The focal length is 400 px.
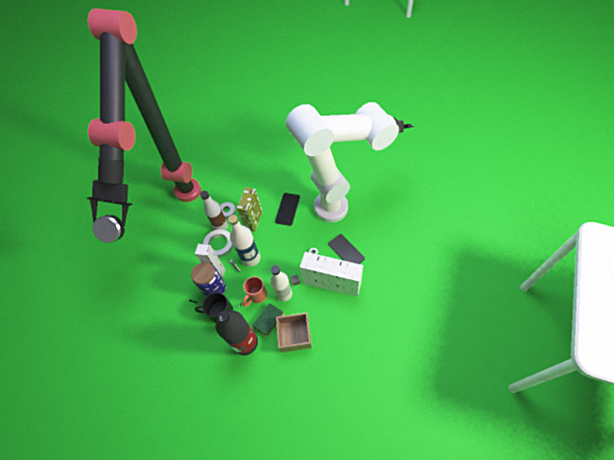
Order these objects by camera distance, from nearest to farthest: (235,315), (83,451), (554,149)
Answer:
(235,315) → (83,451) → (554,149)

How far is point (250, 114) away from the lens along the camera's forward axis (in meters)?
2.008

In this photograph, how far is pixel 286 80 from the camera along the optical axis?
6.927 ft

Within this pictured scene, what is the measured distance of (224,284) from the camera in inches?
61.21

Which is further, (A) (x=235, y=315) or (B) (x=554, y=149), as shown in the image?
(B) (x=554, y=149)

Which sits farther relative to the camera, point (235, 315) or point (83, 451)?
point (83, 451)

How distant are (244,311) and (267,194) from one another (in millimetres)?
526

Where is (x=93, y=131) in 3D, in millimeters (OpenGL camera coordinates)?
(-601, 278, -1205)

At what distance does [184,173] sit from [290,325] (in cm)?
72.6

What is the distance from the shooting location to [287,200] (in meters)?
1.733

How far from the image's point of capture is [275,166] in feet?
6.036

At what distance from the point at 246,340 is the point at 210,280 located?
0.252m

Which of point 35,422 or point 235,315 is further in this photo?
point 35,422

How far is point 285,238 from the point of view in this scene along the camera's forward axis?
5.427 feet

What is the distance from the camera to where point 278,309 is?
1.479 meters

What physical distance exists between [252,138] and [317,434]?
4.237ft

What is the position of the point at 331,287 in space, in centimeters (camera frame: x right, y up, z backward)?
(9.2, -21.2, -149.3)

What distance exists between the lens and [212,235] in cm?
165.9

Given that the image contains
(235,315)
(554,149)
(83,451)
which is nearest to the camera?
(235,315)

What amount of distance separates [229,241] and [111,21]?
2.669ft

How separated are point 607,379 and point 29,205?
2143 mm

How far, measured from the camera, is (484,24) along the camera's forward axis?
224.9cm

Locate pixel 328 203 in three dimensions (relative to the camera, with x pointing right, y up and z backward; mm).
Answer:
(87, 104, -1601)
